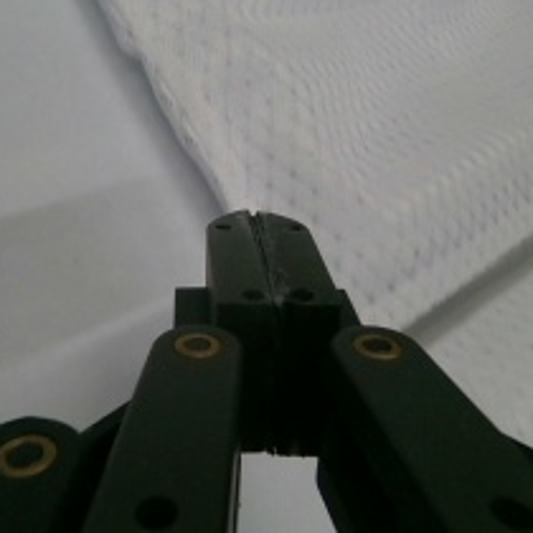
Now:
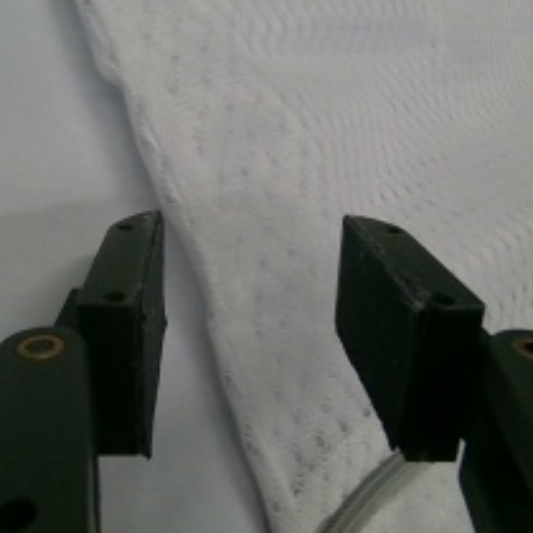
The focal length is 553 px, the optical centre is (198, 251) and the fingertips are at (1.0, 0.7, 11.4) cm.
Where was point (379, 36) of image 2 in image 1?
out of view
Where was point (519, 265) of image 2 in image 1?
[499, 171]
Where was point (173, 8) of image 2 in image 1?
out of view
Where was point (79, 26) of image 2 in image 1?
[102, 14]
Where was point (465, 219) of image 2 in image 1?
[447, 138]
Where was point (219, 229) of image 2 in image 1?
[230, 159]
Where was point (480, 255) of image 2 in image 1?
[462, 166]
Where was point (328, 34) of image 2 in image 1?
out of view
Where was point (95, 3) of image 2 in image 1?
out of view
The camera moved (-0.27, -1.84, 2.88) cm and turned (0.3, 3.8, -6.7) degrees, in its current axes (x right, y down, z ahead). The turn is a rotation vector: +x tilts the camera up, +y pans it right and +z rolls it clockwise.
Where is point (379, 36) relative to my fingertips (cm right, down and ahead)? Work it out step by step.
Match in image 1: out of view, so can't triangulate
Depth ≈ 18.9 cm
Right of the camera = (x - centre x) * depth / focal length = (379 - 198) * 18.9 / 553 = 6.2 cm
Down from the camera = (y - centre y) * depth / focal length = (36 - 251) * 18.9 / 553 = -7.3 cm
From the fingertips = (right, down, depth) - fingertips = (6.2, -7.3, 18.9) - (1.0, 0.7, 11.4) = (5.2, -8.0, 7.5) cm
Between the fingers? no
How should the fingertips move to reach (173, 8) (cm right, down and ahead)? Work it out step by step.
Match in image 1: out of view, so can't triangulate
Depth ≈ 13.9 cm
Right of the camera = (x - centre x) * depth / focal length = (173 - 198) * 13.9 / 553 = -0.6 cm
Down from the camera = (y - centre y) * depth / focal length = (8 - 251) * 13.9 / 553 = -6.1 cm
From the fingertips = (right, down, depth) - fingertips = (-0.6, -6.1, 13.9) - (1.0, 0.7, 11.4) = (-1.6, -6.8, 2.5) cm
Between the fingers? no
